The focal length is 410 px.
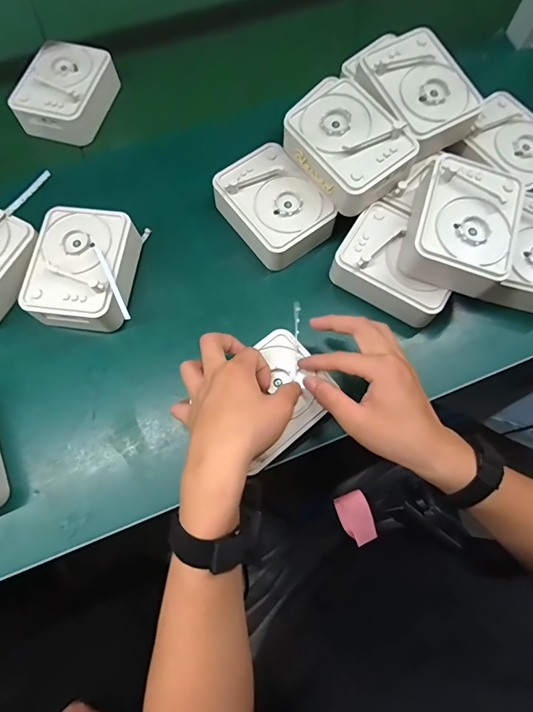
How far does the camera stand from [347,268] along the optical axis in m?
0.442

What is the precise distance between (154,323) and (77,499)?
0.202 m

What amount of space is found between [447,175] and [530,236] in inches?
5.01

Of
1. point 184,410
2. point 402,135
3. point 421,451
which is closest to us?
point 421,451

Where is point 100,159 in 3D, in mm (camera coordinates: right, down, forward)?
(-215, -255, 536)

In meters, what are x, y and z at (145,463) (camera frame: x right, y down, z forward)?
(-0.123, 0.109, 0.421)

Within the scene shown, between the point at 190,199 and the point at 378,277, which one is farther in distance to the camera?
the point at 190,199

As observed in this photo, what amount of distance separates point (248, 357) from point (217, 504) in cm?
12.9

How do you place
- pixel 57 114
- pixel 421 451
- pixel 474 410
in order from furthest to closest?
pixel 474 410 > pixel 57 114 > pixel 421 451

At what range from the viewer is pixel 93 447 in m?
0.425

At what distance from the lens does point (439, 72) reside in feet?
1.477

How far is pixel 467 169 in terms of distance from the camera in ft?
1.387

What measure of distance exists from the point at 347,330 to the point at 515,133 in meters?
0.348

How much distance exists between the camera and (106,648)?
0.804 meters

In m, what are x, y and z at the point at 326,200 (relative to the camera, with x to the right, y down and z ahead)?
(0.067, -0.175, 0.466)

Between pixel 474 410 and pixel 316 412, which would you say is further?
pixel 474 410

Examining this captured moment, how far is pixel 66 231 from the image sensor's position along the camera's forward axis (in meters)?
0.450

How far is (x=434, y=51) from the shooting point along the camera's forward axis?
46.6 cm

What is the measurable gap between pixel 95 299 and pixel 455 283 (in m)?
0.366

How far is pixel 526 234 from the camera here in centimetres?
45.5

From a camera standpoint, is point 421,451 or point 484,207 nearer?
point 421,451

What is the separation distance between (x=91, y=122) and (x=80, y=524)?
1.613ft

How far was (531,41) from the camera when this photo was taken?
0.578m
